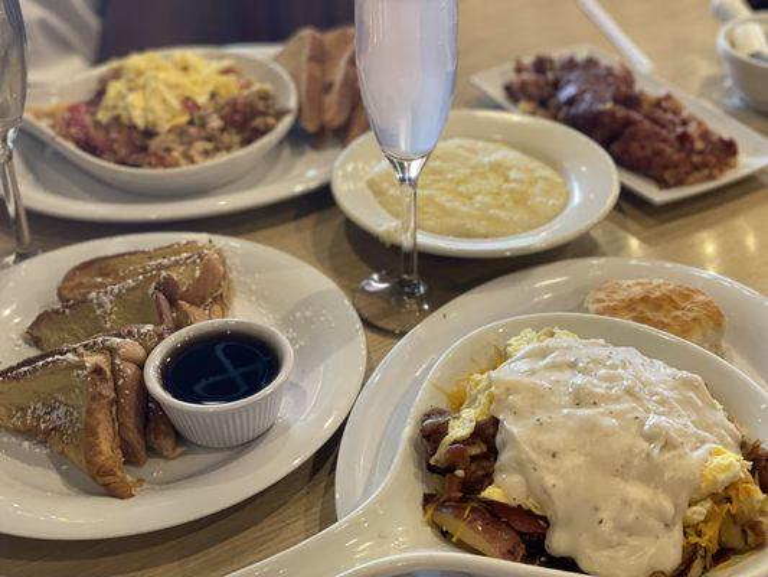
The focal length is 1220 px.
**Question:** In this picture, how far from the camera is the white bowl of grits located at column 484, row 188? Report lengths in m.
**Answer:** The camera is separated from the white bowl of grits located at column 484, row 188 by 0.87 metres.

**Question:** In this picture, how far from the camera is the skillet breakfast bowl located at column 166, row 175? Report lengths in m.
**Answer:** The camera is separated from the skillet breakfast bowl located at column 166, row 175 by 0.89 metres.

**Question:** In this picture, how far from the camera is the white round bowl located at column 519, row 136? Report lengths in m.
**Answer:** The camera is separated from the white round bowl located at column 519, row 136 by 0.94 metres.

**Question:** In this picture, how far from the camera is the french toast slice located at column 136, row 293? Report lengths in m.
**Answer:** The camera is separated from the french toast slice located at column 136, row 293 by 0.76 metres.

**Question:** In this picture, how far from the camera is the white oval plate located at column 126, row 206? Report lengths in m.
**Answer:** The camera is separated from the white oval plate located at column 126, row 206 by 0.88 metres.

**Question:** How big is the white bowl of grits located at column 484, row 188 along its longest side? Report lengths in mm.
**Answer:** The estimated length of the white bowl of grits located at column 484, row 188 is 202 millimetres.

